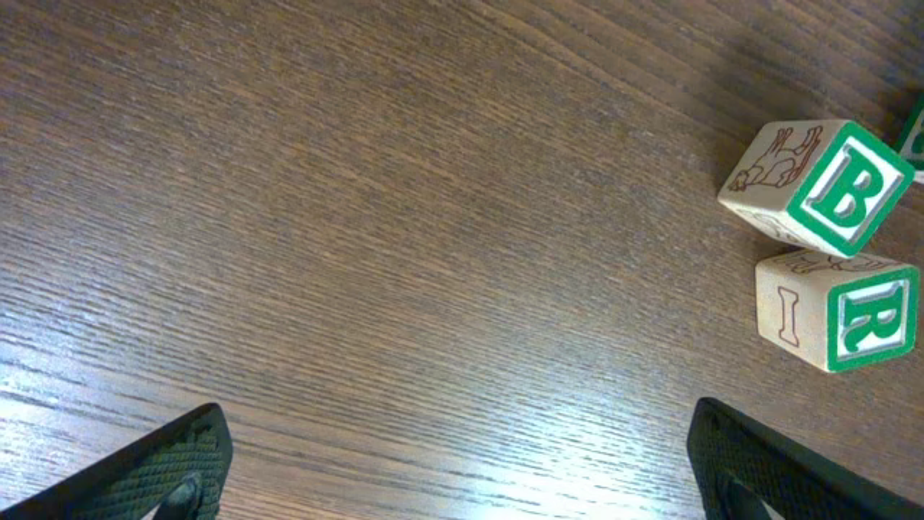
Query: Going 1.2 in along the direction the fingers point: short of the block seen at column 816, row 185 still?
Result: yes
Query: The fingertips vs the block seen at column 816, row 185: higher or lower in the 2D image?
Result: lower
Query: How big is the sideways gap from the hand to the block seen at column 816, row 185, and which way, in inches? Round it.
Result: right 4 in
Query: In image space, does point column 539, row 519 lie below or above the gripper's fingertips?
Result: below
